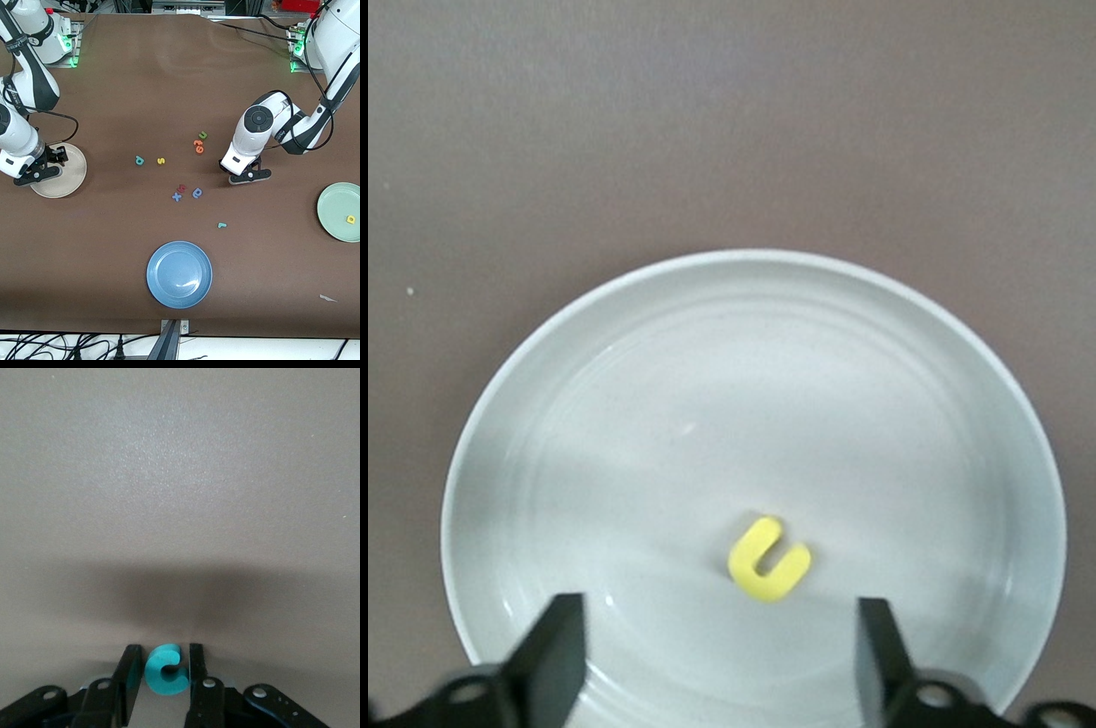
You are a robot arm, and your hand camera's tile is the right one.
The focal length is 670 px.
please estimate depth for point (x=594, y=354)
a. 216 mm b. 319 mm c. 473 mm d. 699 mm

a

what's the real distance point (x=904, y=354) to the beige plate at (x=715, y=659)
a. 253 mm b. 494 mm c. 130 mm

c

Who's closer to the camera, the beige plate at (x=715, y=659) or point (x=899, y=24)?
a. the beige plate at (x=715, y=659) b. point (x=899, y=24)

b

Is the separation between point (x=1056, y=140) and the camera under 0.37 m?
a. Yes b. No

a

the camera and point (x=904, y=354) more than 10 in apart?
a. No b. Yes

a

